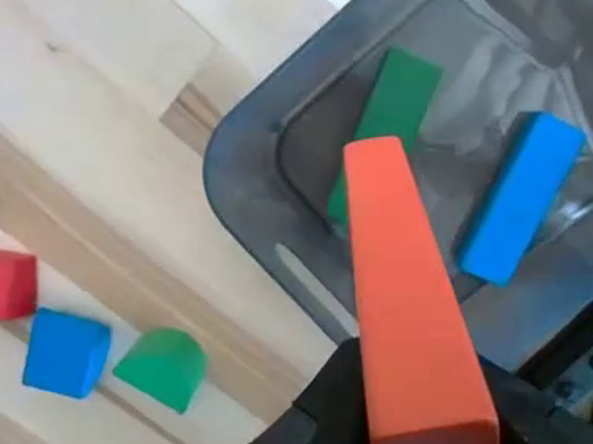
Q: I'm wondering how far the orange-red bar at (432, 416) is from the blue block at (537, 164). Measure in cm. Return JSON.
A: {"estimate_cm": 17.9}
Q: Tell me how wide the blue block at (537, 164) is. Measure in cm. Return JSON.
A: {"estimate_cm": 2.7}
Q: What would you say the width of the green block at (161, 366) is, in cm? Return JSON.
A: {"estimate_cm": 3.5}
